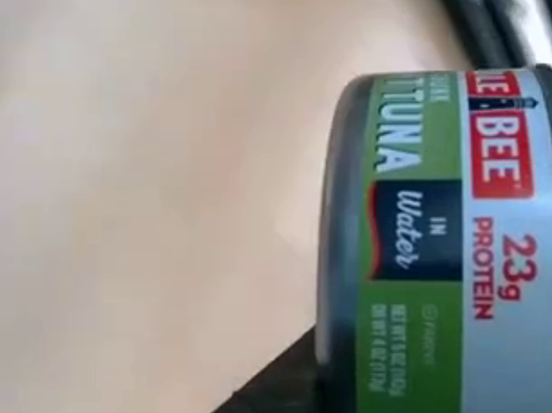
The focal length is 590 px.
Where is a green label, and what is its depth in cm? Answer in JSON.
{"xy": [444, 288], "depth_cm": 7.6}
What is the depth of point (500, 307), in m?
0.075
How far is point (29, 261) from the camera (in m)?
0.208
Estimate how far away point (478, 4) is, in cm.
46.4
